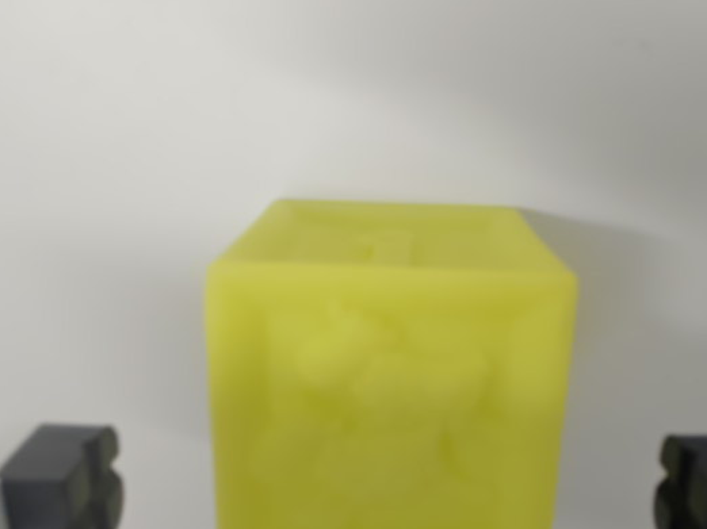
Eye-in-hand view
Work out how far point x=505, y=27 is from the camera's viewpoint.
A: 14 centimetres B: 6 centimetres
A
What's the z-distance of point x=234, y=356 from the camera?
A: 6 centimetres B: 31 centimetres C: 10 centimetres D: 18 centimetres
C
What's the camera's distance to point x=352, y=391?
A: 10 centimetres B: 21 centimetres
A
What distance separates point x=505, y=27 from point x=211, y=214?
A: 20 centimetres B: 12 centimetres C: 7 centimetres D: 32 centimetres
C
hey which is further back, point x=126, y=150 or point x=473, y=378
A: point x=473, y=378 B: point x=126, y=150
B
